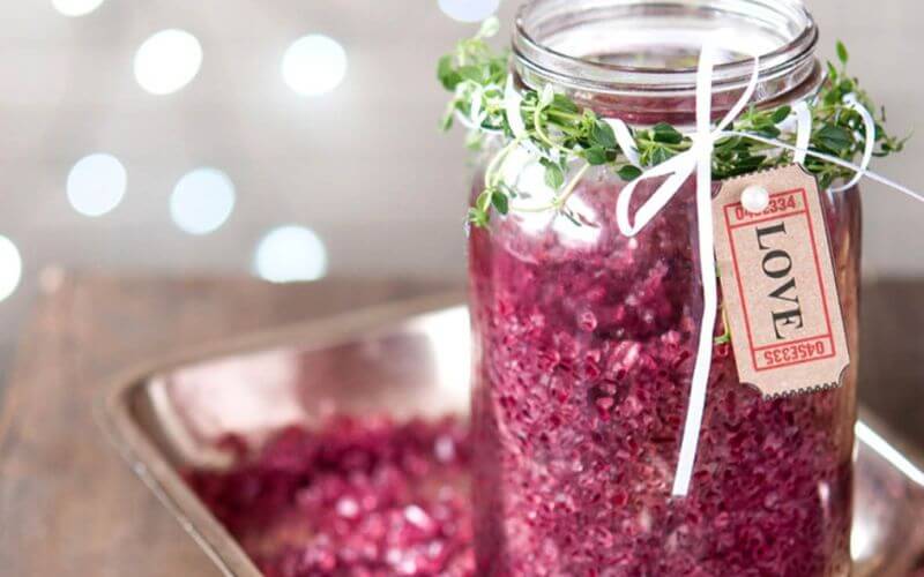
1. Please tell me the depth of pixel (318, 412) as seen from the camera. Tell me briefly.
Pixel (318, 412) has a depth from the camera of 27.0 in.
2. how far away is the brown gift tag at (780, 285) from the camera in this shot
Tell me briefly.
The brown gift tag at (780, 285) is at a depth of 19.0 in.
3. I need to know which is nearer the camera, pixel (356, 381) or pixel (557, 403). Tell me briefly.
Measured from the camera, the closer of pixel (356, 381) and pixel (557, 403) is pixel (557, 403).
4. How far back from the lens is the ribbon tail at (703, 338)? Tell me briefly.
In this image, the depth of the ribbon tail at (703, 338) is roughly 18.9 in.
